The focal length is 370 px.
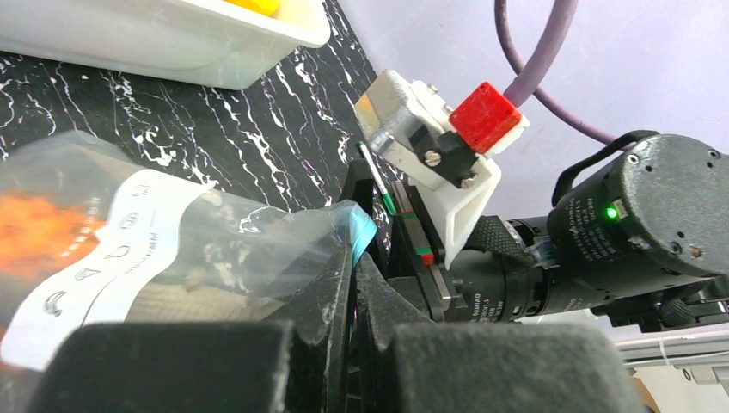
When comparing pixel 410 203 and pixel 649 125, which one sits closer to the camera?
pixel 410 203

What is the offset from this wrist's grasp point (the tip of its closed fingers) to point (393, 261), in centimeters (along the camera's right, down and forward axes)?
(2.0, 0.7, 3.8)

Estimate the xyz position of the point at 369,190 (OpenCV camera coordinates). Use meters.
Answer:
(0.006, -0.011, 0.205)

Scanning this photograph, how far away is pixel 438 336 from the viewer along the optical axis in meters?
0.034

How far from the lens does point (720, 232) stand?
140mm

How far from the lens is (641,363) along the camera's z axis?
679mm

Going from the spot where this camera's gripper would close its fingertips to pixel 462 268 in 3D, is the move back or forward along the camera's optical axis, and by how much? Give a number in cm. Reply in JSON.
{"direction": "forward", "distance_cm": 3.6}

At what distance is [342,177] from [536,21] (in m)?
0.451

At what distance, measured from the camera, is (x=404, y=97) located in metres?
0.138

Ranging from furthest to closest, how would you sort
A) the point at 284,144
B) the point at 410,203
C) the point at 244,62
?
1. the point at 284,144
2. the point at 244,62
3. the point at 410,203

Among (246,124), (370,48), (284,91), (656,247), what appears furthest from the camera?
(370,48)

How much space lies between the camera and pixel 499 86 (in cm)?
72.0

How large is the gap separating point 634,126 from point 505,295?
2.014ft

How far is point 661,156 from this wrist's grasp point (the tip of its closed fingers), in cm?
13.3

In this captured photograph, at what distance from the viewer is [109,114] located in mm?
359

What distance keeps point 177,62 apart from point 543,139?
0.631 metres

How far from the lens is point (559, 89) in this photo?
668mm

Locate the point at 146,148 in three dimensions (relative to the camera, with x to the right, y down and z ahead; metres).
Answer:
(-0.214, -0.063, 0.374)

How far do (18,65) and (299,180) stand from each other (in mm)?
301

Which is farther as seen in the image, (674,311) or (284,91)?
(284,91)

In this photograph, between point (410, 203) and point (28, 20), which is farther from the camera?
point (28, 20)

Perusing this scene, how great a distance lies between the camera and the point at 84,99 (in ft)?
1.140

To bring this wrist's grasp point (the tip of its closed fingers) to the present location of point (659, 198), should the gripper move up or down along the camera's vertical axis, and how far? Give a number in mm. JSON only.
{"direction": "up", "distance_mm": 23}

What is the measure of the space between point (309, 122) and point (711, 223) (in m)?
0.502

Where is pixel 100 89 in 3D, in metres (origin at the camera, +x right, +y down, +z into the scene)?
(-0.253, -0.118, 0.361)

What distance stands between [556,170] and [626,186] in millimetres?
628

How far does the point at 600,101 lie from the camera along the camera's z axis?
638 millimetres
